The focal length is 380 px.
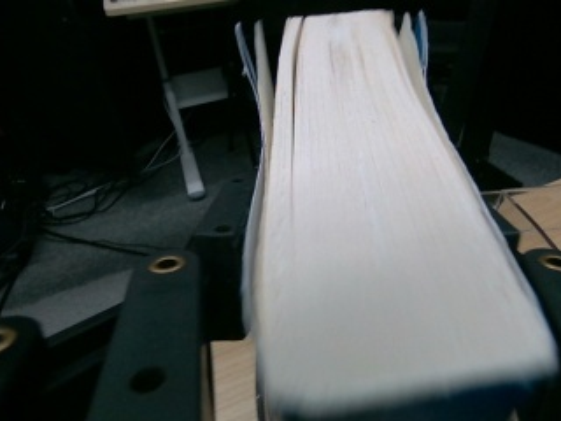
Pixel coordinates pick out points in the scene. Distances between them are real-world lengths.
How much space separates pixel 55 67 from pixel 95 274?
2.318ft

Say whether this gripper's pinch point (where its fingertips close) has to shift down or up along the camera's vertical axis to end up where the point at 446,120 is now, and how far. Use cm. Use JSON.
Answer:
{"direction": "up", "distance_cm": 35.1}

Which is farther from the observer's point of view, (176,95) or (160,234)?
(176,95)

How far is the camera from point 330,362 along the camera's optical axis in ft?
0.194

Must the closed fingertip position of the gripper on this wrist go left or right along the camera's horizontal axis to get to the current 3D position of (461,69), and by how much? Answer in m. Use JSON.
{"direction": "right", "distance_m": 0.613}

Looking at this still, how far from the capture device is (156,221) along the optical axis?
151.3 cm

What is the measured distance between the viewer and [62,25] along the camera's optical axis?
4.002 ft

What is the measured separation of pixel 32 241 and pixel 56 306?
35.1 centimetres

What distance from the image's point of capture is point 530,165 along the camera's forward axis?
1439 millimetres

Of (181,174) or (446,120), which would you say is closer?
(446,120)

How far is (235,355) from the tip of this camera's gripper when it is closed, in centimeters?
24.1

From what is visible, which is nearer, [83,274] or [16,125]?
[83,274]

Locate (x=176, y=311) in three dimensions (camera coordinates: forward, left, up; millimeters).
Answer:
(69, 18, -18)

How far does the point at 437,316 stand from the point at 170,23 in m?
1.792

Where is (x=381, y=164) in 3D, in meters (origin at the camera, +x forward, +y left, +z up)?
(0.090, -0.024, 0.011)

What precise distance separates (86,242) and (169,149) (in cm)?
64.3

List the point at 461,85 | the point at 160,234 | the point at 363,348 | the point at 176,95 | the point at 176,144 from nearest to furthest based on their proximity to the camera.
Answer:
the point at 363,348, the point at 461,85, the point at 160,234, the point at 176,95, the point at 176,144

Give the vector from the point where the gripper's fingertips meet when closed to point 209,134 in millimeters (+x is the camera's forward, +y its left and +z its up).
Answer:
(1934, 388, 403)

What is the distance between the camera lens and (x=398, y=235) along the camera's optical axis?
0.074 metres

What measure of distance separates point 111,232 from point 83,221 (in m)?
0.159

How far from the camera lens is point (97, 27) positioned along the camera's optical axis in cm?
130.1

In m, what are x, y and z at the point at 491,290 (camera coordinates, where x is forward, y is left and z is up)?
(0.064, -0.038, -0.014)

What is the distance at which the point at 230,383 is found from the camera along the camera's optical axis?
0.967 feet

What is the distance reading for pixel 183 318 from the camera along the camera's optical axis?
0.067 metres

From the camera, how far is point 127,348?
0.206 feet

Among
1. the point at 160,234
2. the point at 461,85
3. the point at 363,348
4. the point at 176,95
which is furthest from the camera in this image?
the point at 176,95

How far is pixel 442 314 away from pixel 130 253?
56.81 inches
